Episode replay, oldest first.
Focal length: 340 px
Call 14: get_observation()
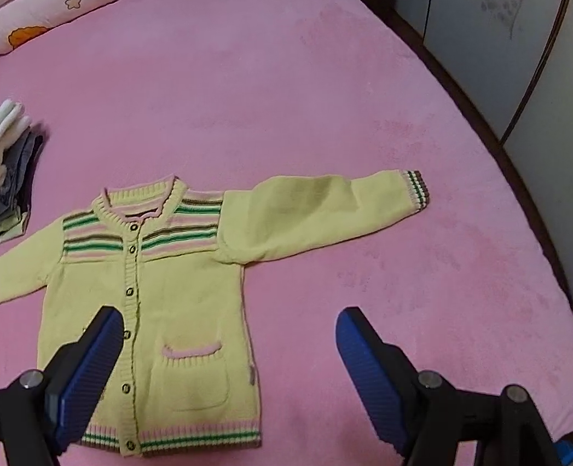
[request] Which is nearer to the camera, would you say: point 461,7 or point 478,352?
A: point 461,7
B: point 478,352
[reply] B: point 478,352
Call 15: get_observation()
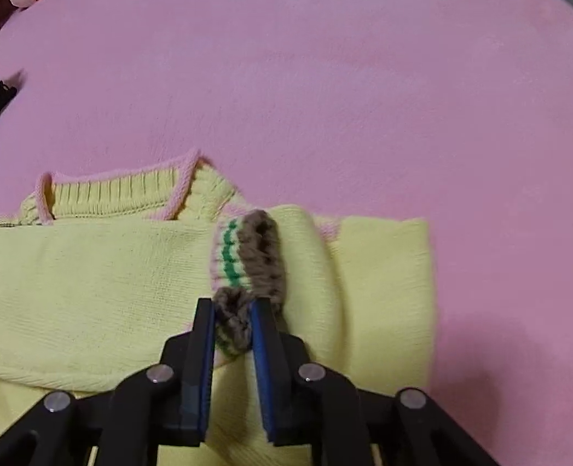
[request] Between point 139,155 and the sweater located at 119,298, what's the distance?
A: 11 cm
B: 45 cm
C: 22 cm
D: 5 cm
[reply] A: 11 cm
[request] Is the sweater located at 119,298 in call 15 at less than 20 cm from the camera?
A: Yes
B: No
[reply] A: Yes
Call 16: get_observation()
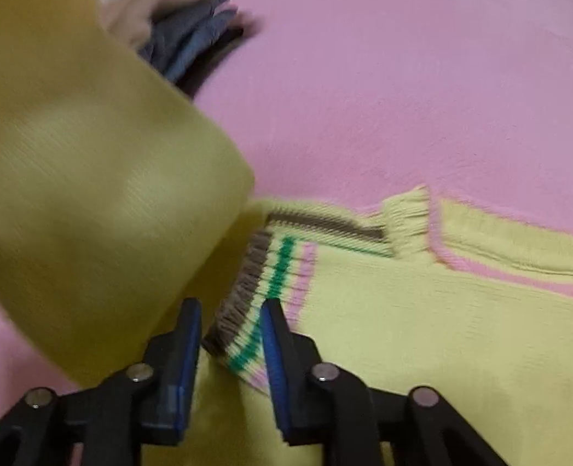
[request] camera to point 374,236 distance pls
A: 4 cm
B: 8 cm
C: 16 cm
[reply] C: 16 cm
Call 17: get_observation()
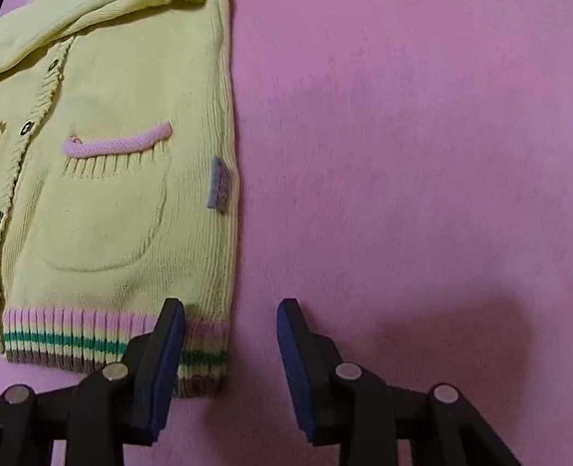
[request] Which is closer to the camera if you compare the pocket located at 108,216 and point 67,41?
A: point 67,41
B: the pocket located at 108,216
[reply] B: the pocket located at 108,216
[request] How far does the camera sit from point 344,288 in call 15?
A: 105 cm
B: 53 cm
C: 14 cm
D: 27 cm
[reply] C: 14 cm
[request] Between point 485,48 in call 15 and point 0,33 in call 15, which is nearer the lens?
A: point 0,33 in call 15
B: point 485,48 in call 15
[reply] B: point 485,48 in call 15
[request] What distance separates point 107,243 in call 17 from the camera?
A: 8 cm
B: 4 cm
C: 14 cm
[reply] C: 14 cm
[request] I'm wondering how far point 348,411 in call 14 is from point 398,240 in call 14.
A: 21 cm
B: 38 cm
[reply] A: 21 cm
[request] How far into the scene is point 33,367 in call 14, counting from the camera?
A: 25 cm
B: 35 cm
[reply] B: 35 cm
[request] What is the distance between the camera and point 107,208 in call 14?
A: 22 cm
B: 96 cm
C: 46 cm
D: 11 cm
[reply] C: 46 cm
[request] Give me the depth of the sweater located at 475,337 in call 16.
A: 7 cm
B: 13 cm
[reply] B: 13 cm
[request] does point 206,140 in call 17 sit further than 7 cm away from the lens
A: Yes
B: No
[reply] A: Yes
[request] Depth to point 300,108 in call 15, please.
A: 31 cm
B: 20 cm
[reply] B: 20 cm
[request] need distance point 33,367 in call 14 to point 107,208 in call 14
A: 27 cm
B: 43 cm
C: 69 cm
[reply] A: 27 cm
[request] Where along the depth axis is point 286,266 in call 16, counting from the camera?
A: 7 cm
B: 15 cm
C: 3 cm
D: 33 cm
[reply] B: 15 cm
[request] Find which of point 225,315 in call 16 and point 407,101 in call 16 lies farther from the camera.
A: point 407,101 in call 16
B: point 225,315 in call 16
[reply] A: point 407,101 in call 16
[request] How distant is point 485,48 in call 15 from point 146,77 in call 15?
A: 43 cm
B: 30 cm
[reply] B: 30 cm
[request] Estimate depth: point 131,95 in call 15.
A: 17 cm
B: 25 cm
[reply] B: 25 cm
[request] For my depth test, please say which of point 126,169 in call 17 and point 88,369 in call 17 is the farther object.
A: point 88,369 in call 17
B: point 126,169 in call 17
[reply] B: point 126,169 in call 17
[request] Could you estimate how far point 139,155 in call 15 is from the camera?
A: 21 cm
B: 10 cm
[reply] A: 21 cm
